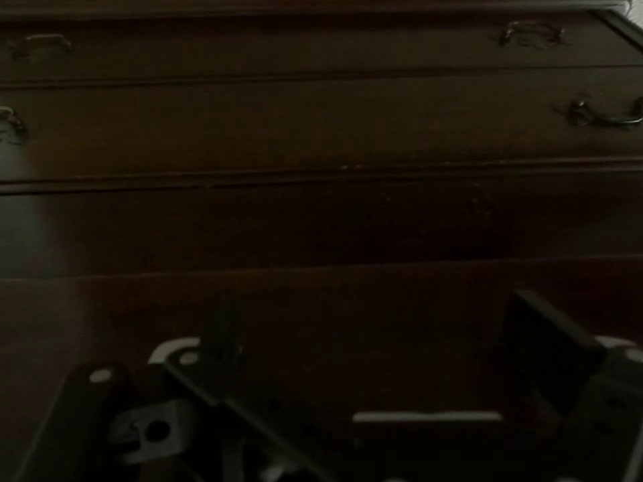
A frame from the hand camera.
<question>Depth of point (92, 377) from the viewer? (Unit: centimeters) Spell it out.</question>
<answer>Ten centimetres.</answer>
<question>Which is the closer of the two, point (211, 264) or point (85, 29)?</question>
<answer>Point (211, 264).</answer>
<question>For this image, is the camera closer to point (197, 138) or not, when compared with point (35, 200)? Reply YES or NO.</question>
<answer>NO.</answer>
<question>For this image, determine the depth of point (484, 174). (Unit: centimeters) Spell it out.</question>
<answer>Forty centimetres.</answer>
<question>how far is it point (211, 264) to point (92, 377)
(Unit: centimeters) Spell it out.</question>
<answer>Twenty-two centimetres.</answer>
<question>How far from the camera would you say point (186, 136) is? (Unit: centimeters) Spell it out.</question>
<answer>Forty-three centimetres.</answer>
